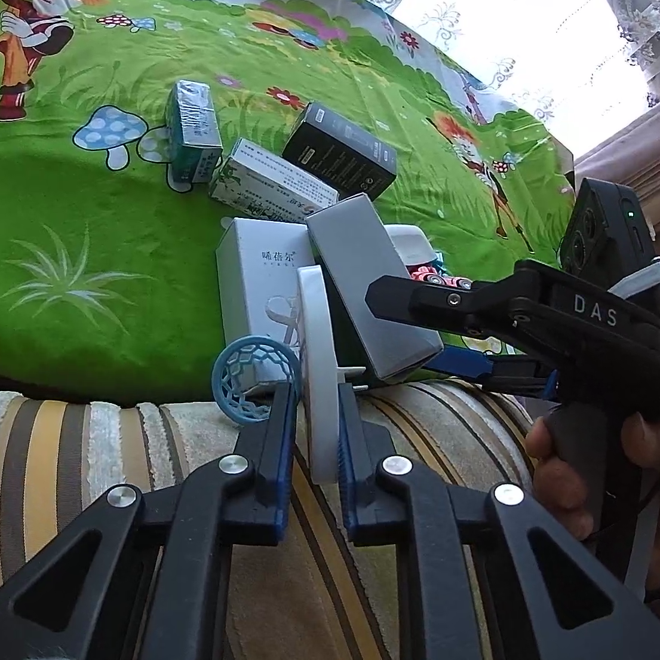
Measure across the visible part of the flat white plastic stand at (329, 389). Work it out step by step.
Actual size: about 6.0 cm
Edge pixels: (319, 266), (336, 474)
Size in pixels = sqrt((336 - 319)^2 + (474 - 266)^2) = 209 px
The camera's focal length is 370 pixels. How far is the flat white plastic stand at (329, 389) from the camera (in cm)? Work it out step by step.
Depth = focal length * actual size / size in pixels = 370 * 6.0 / 209 = 10.6 cm
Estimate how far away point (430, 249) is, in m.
0.273
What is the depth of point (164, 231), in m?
0.194
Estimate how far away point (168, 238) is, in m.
0.193
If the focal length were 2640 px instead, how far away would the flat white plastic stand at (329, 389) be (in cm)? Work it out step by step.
Depth = focal length * actual size / size in pixels = 2640 * 6.0 / 209 = 75.8 cm
